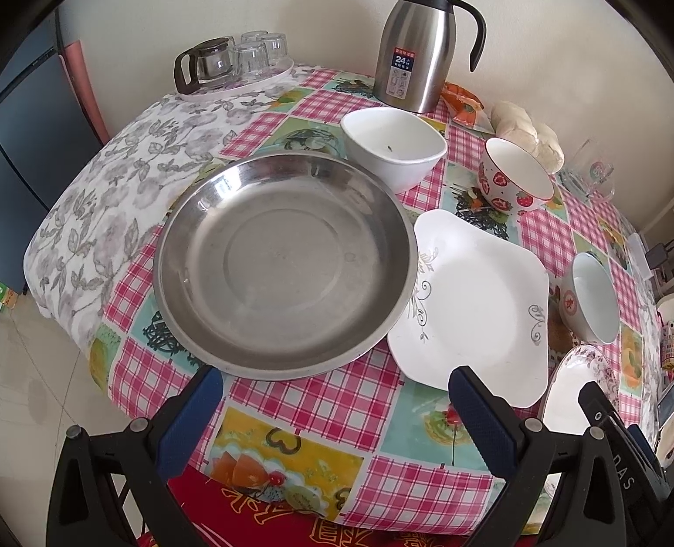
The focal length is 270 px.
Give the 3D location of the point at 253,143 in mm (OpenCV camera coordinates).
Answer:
(-115, -183, 329)

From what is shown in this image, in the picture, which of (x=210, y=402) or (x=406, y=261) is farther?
(x=406, y=261)

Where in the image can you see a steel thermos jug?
(416, 49)

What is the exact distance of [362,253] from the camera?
25.5 centimetres

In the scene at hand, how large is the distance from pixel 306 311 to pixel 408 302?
0.283 ft

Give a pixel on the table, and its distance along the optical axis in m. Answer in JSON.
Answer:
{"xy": [313, 405], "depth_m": 0.187}

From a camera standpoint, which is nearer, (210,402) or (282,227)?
(210,402)

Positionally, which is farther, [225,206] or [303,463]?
[225,206]

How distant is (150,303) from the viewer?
212mm

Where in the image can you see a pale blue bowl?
(589, 296)

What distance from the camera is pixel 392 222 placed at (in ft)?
0.81

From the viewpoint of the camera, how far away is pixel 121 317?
0.665 ft

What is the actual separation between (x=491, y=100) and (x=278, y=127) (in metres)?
0.48

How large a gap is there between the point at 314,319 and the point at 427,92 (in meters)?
0.43

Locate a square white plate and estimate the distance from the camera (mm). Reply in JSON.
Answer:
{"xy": [474, 306], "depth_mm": 232}

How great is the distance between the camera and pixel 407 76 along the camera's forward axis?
1.145 ft

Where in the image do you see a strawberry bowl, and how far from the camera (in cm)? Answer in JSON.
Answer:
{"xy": [514, 175], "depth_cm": 31.4}

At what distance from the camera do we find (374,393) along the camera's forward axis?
0.20m

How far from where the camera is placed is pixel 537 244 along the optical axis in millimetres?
287

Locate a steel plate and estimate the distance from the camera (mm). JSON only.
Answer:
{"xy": [282, 266], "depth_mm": 244}

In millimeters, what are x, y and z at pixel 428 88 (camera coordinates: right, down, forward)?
(160, -327, 367)

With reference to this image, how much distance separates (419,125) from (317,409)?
1.073 feet

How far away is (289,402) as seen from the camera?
0.19 meters
